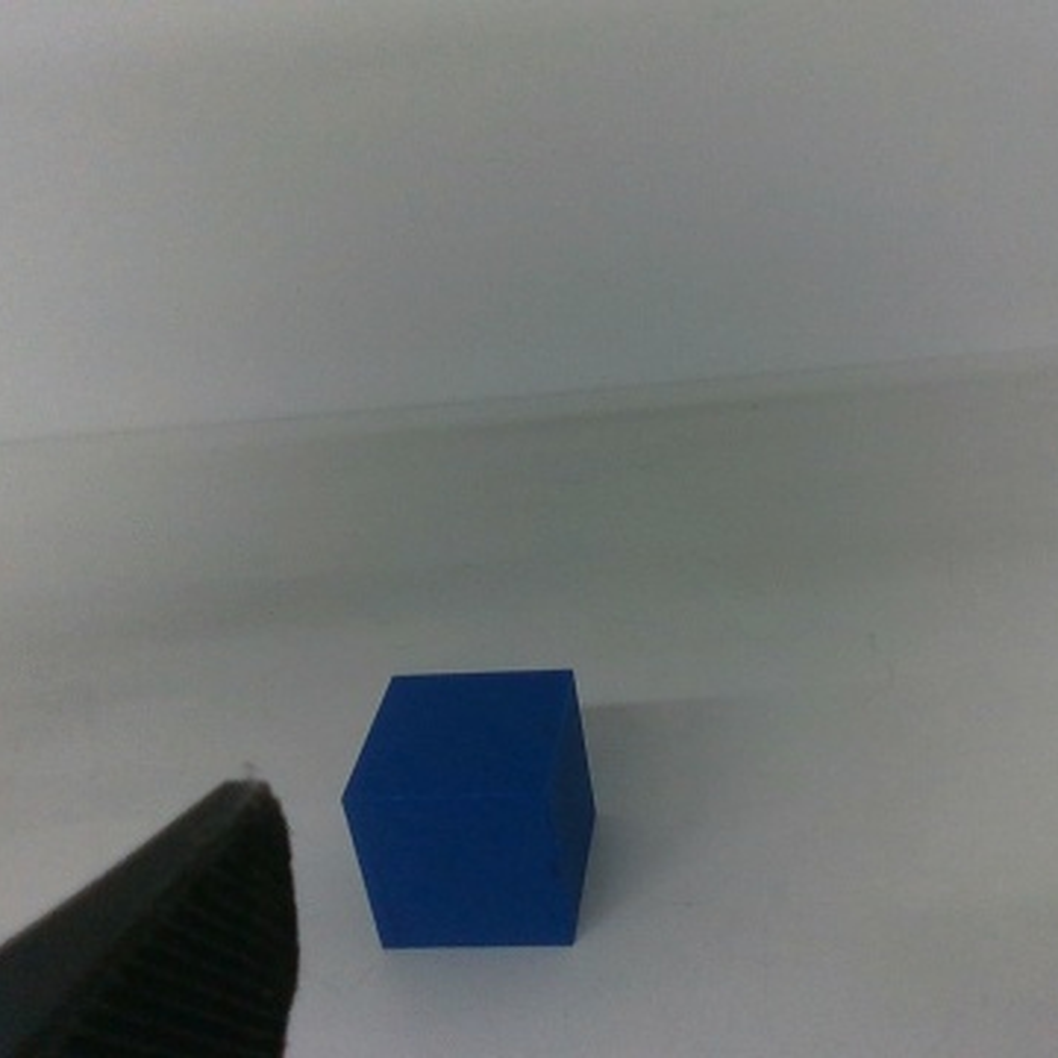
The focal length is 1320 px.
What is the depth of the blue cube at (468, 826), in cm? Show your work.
Real size ≈ 6.8 cm
Opposite edges: (464, 675), (473, 948)
Apparent size = √((473 - 464)² + (948 - 675)²) = 273 px
Distance from the camera = focal length · real size / apparent size = 1320 · 6.8 / 273 = 32.9 cm
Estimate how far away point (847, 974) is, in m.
0.32
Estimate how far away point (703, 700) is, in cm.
41.7
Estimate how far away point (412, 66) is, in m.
0.57
